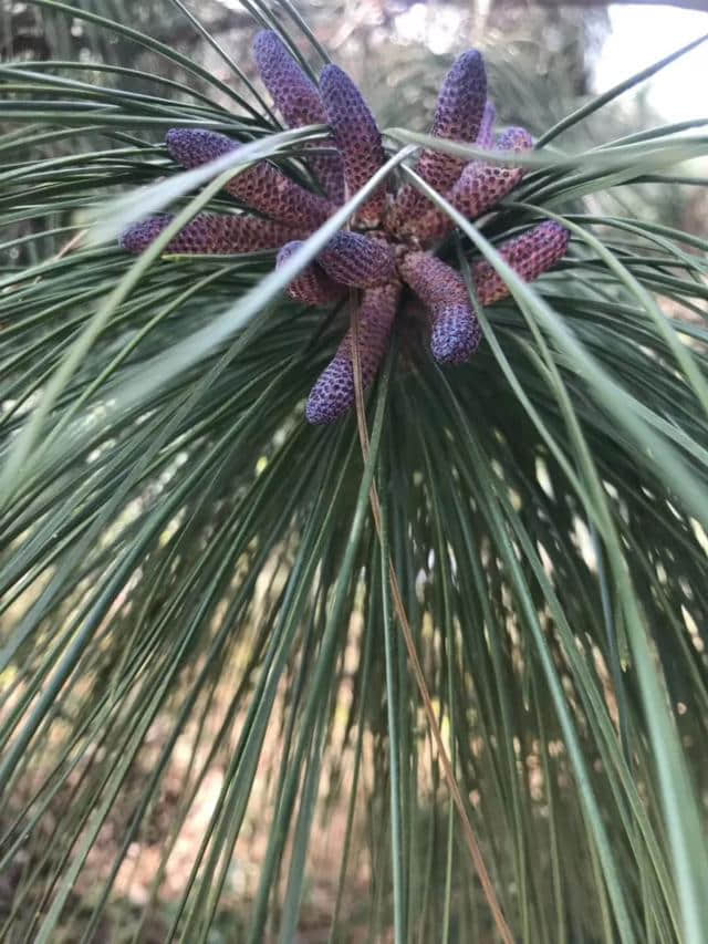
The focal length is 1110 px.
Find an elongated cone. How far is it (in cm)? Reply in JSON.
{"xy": [453, 127], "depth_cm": 22.9}
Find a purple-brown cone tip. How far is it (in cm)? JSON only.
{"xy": [209, 234], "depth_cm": 23.6}
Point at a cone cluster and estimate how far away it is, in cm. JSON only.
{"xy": [376, 224], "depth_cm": 24.8}
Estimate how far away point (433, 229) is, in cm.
24.6
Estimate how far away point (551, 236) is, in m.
0.230
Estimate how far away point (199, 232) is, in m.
0.236
